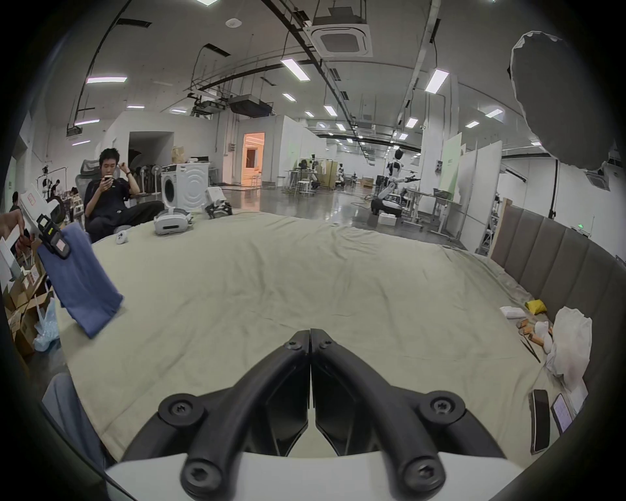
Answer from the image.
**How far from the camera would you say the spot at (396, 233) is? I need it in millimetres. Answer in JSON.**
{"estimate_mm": 2884}

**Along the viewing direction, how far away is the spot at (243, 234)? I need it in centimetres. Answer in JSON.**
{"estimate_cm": 74.4}

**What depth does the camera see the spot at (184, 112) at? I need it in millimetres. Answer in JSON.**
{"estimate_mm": 4583}

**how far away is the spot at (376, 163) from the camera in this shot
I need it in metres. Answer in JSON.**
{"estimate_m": 6.007}

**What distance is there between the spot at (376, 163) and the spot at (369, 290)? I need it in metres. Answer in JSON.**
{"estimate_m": 6.782}

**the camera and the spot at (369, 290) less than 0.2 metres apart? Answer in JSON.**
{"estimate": false}

